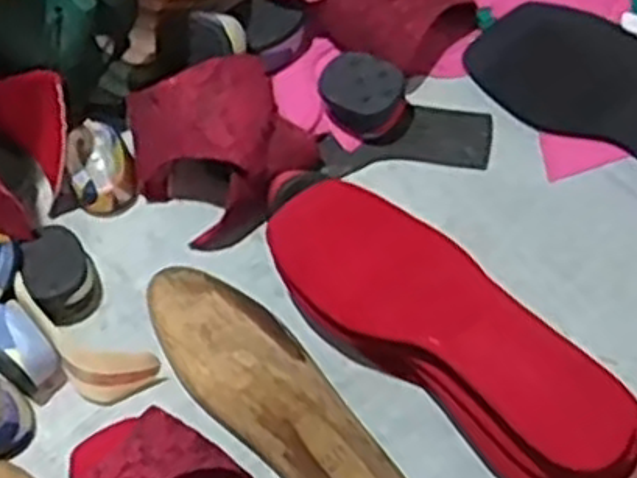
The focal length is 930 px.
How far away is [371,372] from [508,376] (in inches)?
4.15

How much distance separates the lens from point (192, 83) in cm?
64.7

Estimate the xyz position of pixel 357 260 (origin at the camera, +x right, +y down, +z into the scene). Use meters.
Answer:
(0.024, 0.014, 0.588)

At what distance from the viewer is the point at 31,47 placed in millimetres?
628

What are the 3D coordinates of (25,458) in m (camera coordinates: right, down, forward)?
(-0.198, 0.148, 0.606)

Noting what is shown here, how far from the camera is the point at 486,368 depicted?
56.2 centimetres

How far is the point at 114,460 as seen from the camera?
22.15 inches

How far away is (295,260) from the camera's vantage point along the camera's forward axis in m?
0.60

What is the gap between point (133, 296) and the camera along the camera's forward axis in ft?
2.19

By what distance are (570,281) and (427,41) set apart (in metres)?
0.22

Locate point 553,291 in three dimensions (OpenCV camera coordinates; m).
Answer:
(0.163, 0.038, 0.669)

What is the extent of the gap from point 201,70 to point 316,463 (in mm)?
283

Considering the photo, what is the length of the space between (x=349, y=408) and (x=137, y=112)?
25.8cm

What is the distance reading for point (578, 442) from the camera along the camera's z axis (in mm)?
538

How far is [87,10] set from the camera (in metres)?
0.62

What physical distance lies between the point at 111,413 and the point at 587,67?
1.416 ft

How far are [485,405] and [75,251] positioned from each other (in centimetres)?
30.3

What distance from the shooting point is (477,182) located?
70.0 cm
